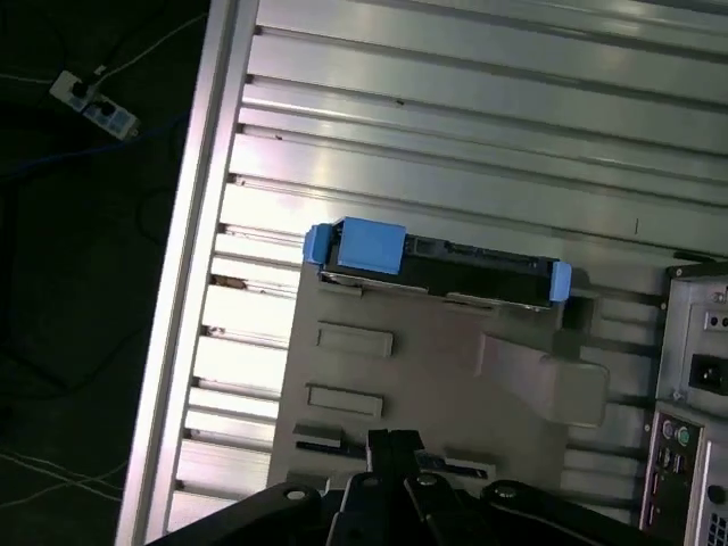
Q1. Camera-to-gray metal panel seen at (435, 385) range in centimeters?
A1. 33.8 centimeters.

